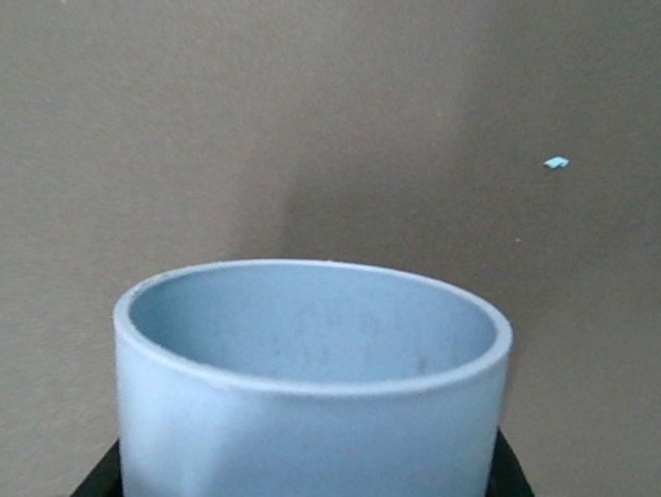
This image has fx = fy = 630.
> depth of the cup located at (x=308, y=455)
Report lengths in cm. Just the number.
9.6
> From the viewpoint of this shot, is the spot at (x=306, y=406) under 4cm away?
No.
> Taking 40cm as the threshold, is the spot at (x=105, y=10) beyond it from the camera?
No.
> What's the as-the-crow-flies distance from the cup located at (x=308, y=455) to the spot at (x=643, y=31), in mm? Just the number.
180
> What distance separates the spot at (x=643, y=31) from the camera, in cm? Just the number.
20.0
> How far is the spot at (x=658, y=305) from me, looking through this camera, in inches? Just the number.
8.2
